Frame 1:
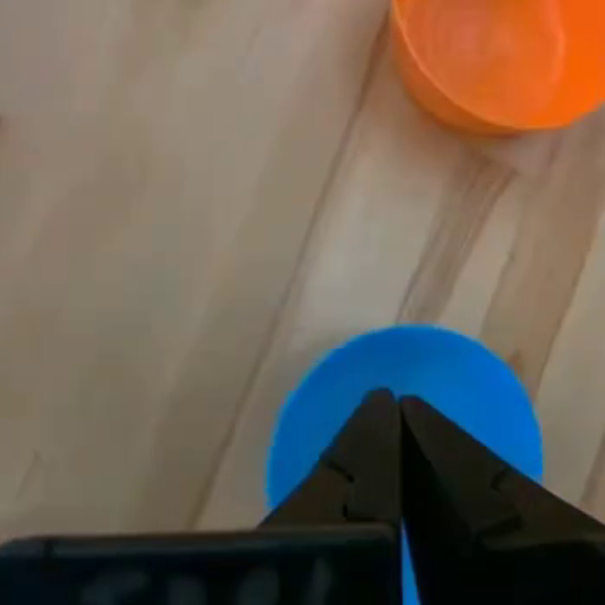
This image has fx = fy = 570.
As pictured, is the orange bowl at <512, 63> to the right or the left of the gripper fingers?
right
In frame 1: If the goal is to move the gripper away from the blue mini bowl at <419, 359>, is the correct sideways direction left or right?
left
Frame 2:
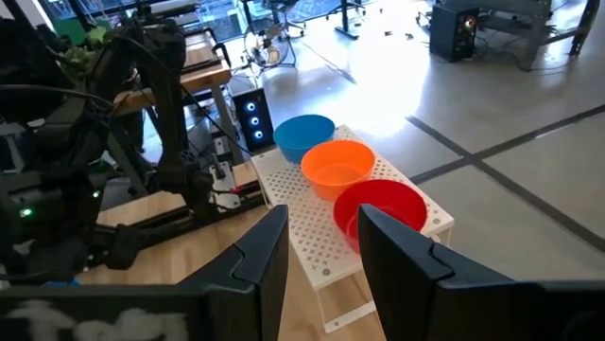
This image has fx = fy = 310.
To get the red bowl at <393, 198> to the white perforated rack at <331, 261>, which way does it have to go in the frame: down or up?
down
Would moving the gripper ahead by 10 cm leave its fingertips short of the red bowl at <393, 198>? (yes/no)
Yes
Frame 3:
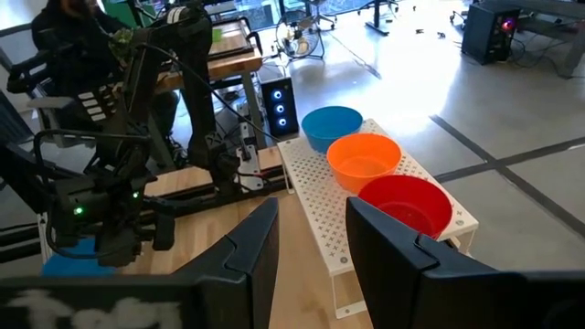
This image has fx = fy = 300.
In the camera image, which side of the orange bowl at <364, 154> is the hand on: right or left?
left
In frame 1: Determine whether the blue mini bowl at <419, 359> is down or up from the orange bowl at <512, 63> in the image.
down
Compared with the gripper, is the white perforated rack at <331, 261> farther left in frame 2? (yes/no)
No
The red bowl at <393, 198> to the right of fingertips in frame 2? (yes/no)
Yes
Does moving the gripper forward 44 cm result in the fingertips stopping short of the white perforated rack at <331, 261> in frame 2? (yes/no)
No
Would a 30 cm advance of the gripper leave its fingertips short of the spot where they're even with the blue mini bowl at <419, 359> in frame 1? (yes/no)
No
